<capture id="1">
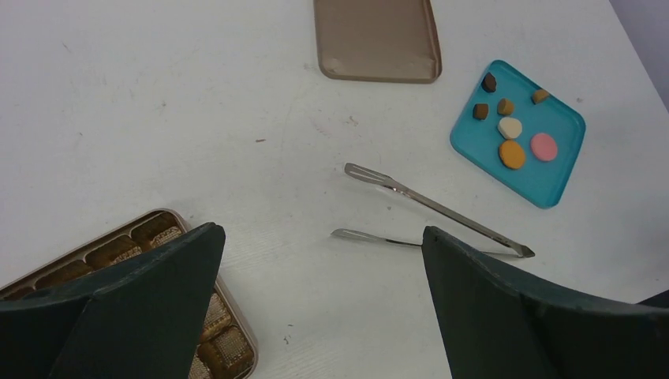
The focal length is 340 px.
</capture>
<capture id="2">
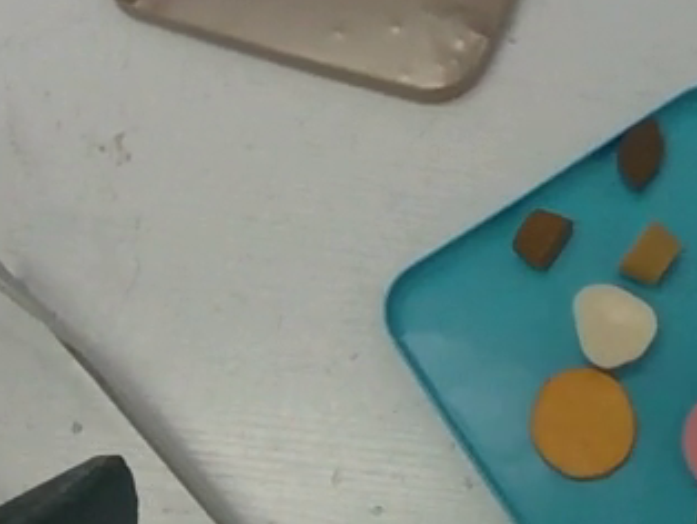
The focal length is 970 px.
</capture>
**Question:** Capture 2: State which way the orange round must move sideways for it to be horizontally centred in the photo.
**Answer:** left

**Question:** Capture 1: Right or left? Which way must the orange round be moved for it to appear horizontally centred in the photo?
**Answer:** left

